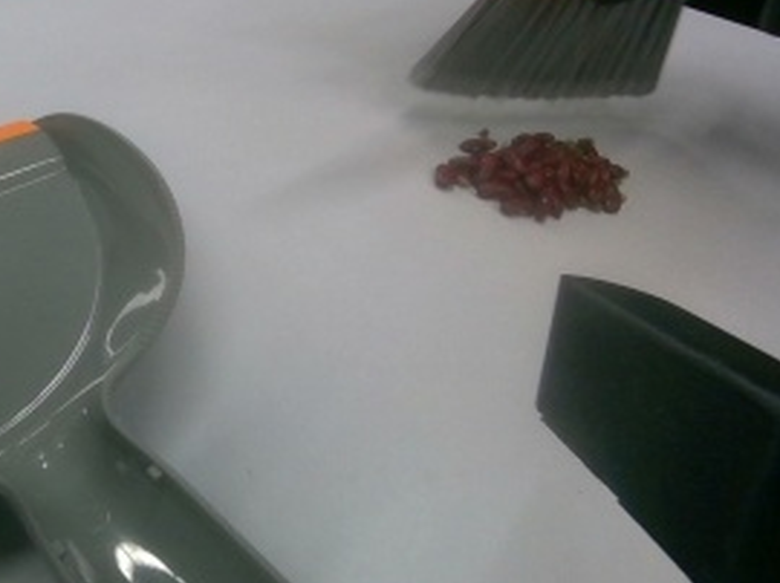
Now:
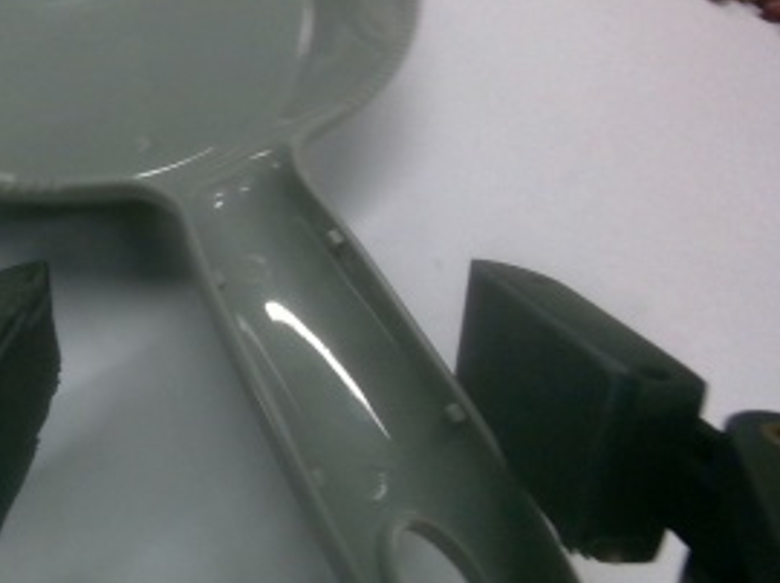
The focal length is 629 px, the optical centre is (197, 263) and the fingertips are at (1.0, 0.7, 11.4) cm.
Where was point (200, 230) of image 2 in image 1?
[30, 501]
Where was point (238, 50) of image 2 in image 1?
[48, 297]
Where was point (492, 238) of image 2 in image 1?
[293, 435]
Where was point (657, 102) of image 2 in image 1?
[414, 282]
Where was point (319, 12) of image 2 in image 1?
[105, 249]
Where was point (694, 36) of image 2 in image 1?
[433, 220]
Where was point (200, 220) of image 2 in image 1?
[28, 491]
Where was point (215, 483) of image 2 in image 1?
out of view
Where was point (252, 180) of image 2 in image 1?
[67, 435]
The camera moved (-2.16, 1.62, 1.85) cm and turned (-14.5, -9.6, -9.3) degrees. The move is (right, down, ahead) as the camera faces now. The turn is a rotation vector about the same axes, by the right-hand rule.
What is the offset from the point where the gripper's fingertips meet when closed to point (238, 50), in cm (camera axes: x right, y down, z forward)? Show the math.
Same point in image 1: (48, 297)
Lens distortion: small
With the camera's turn undone = (48, 297) rotated by (14.5, 9.6, 9.3) degrees = (164, 121)
Parallax in x = 164 - 238 = -74 px
Pixels from centre = 164 - 197 = -33 px
Depth = (focal length × move right - pixels from centre × move ahead) / parallax = (629 × (-2.16) - (-33) × 1.85) / (-74) = (-1358.64 - (-61.05)) / (-74) = -1297.59 / (-74) = 17.5 cm
Right of the camera = (x - centre x) × depth / focal length = (238 - 197) × 17.5 / 629 = 1.1 cm
Down from the camera = (y - centre y) × depth / focal length = (50 - 263) × 17.5 / 629 = -5.9 cm
Offset = (right, down, depth) - fingertips = (1.1, -5.9, 17.5) - (1.0, 0.7, 11.4) = (0.1, -6.6, 6.1) cm
Would closing now pinch that exact spot? no
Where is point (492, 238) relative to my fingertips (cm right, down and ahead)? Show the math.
Same point in image 1: (293, 435)
Lens distortion: small
With the camera's turn undone = (293, 435) rotated by (14.5, 9.6, 9.3) degrees = (382, 297)
Parallax in x = 382 - 492 = -110 px
Pixels from centre = 382 - 197 = 185 px
Depth = (focal length × move right - pixels from centre × move ahead) / parallax = (629 × (-2.16) - 185 × 1.85) / (-110) = (-1358.64 - 342.25) / (-110) = -1700.89 / (-110) = 15.5 cm
Right of the camera = (x - centre x) × depth / focal length = (492 - 197) × 15.5 / 629 = 7.3 cm
Down from the camera = (y - centre y) × depth / focal length = (238 - 263) × 15.5 / 629 = -0.6 cm
Offset = (right, down, depth) - fingertips = (7.3, -0.6, 15.5) - (1.0, 0.7, 11.4) = (6.3, -1.3, 4.1) cm
Would closing now pinch that exact spot? no
